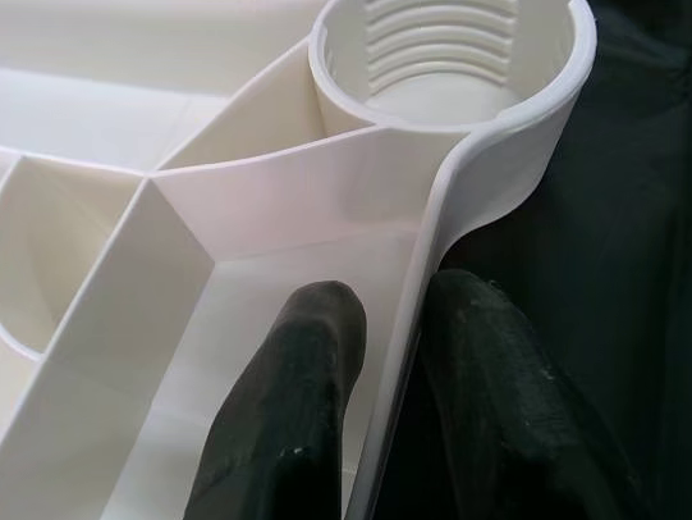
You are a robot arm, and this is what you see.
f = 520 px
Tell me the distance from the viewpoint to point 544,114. 10.2 centimetres
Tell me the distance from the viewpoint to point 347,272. 12.6 centimetres
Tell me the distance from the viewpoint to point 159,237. 12.5 centimetres
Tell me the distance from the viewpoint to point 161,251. 12.7 centimetres
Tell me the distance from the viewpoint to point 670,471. 10.3 centimetres
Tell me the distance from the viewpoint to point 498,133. 9.7 centimetres
